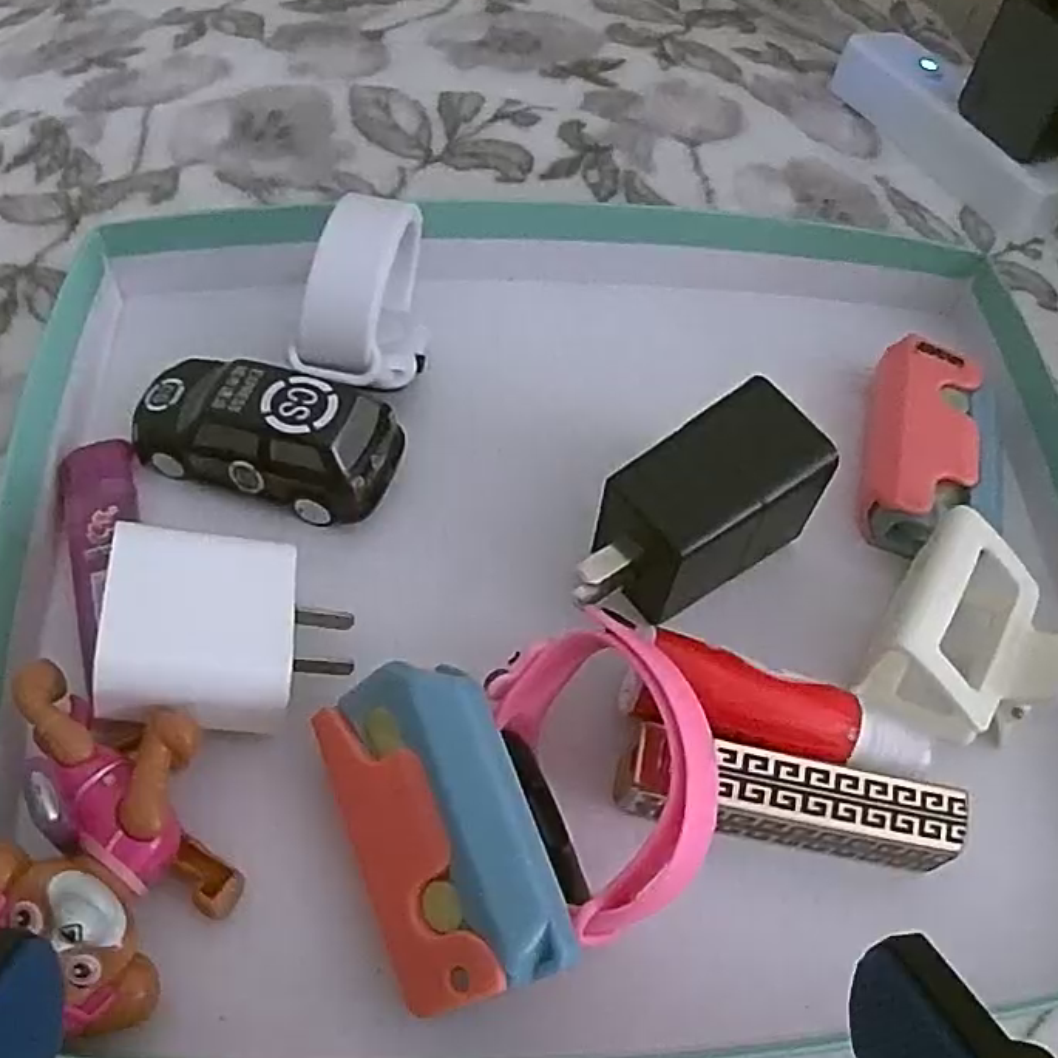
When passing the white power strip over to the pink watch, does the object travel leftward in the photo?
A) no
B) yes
B)
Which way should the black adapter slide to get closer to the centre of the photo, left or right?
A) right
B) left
B)
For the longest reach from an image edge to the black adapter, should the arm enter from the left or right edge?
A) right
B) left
B)
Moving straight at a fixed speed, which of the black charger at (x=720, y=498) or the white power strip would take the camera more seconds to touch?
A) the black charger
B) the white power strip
B)
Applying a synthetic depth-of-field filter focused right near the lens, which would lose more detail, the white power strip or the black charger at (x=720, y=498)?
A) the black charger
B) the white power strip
B)
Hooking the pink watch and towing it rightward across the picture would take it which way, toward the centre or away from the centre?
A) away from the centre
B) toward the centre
A)
